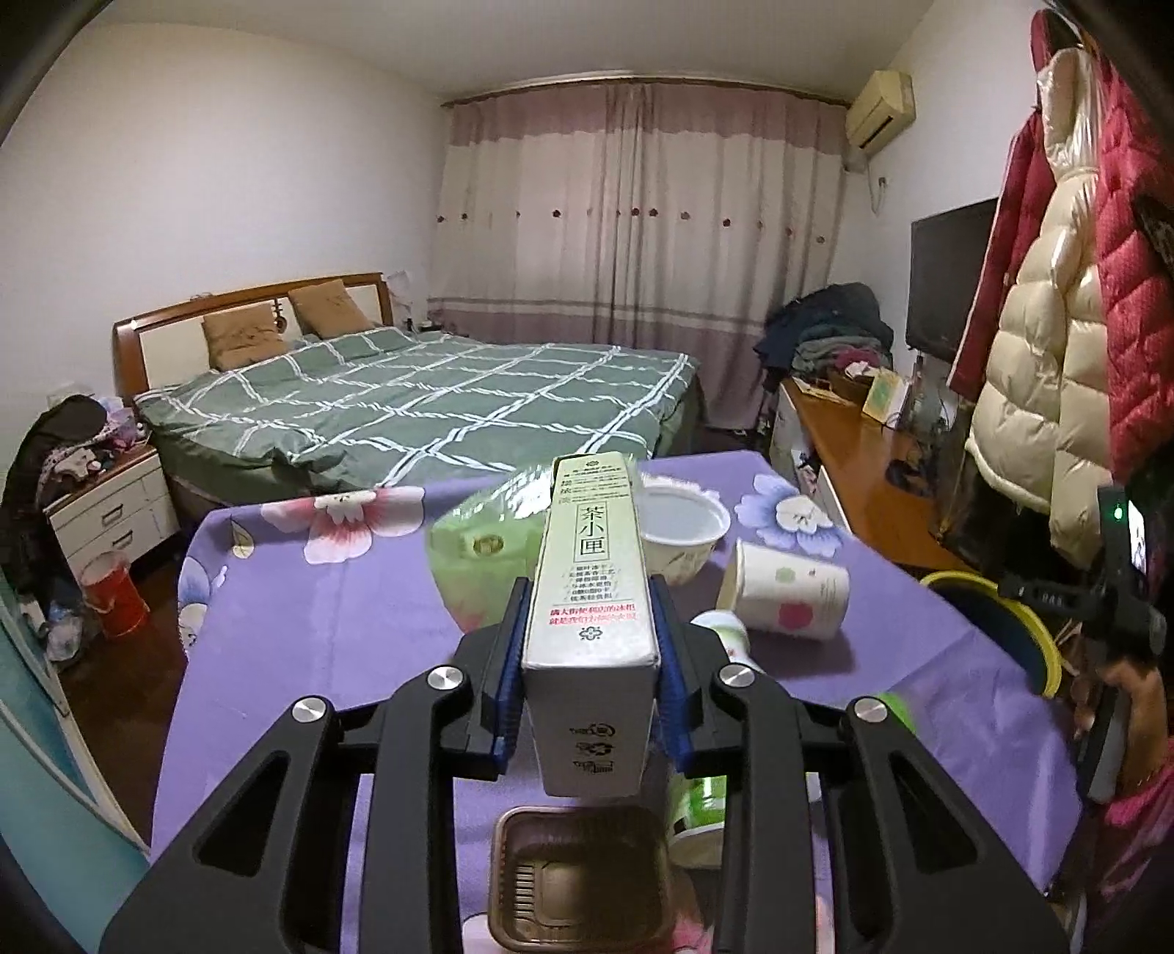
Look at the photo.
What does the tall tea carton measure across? around 29 millimeters
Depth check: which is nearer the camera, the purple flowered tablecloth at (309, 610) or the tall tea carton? the tall tea carton
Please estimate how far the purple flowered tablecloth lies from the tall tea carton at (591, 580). around 288 millimeters
